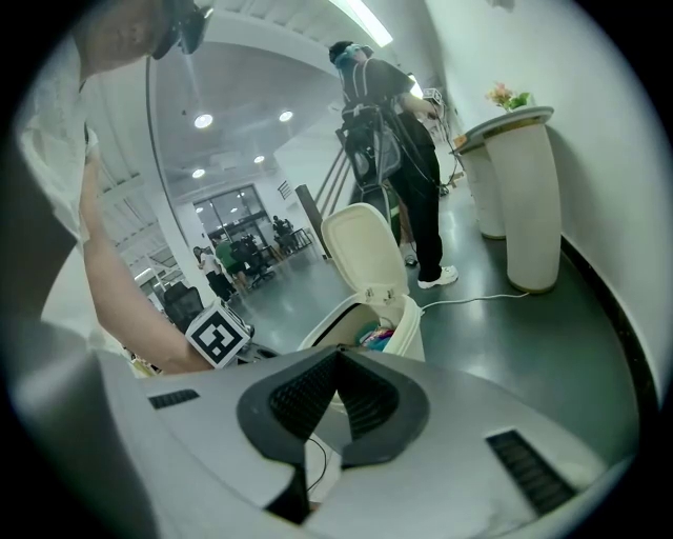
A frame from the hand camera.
The point at 339,151 lies at roughly 11.4 feet from the camera.
The distance from the camera to the point at 374,296 is 1.4 feet.
The distance from the camera to the point at 324,185 exceeds that to the point at 467,365 by 8.3 feet.
The point at 241,259 is at a depth of 11.3 feet.
From the viewpoint of this photo, the point at 315,179 is 9.4 feet away.
The point at 365,217 appears at a camera distance of 1.0 feet.
In the real scene, the point at 315,179 and the point at 374,296 are separated by 10.1 feet, point to point.
